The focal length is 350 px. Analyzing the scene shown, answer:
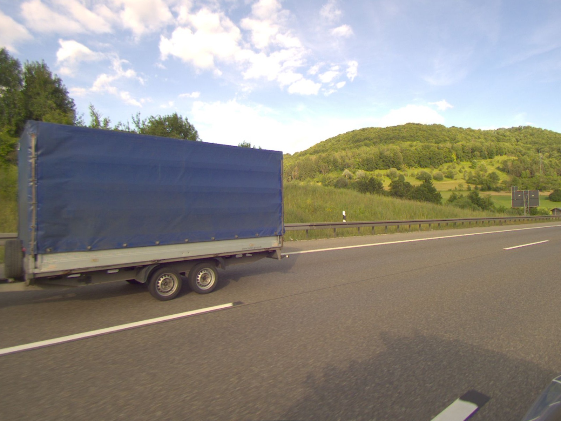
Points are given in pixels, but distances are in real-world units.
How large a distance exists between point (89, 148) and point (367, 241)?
11.8 metres

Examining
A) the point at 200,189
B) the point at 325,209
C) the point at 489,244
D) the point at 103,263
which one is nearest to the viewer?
the point at 103,263

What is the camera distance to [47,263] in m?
5.17

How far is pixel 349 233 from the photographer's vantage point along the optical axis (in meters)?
19.0

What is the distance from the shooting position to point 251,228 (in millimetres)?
6495

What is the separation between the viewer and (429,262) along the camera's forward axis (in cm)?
917

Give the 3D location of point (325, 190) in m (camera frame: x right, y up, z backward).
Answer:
(3.68, 1.59, -28.52)

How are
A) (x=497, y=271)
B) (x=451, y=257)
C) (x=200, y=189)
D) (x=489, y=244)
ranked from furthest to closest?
(x=489, y=244), (x=451, y=257), (x=497, y=271), (x=200, y=189)

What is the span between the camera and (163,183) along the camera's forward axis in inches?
213

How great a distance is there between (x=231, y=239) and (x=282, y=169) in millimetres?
1750

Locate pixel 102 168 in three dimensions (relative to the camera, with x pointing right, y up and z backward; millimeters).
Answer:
(-2466, 556, -4839)

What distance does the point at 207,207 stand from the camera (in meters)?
5.91

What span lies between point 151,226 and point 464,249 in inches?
425

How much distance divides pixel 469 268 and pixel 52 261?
860 centimetres

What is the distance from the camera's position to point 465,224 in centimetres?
2736

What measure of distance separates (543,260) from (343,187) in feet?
71.0

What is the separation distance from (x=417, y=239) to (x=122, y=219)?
13.4m

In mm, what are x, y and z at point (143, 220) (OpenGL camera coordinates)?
(-2054, -136, -5237)

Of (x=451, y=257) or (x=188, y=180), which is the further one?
(x=451, y=257)

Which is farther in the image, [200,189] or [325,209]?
[325,209]

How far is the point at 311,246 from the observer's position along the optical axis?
1263 centimetres

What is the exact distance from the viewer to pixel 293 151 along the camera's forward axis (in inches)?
282
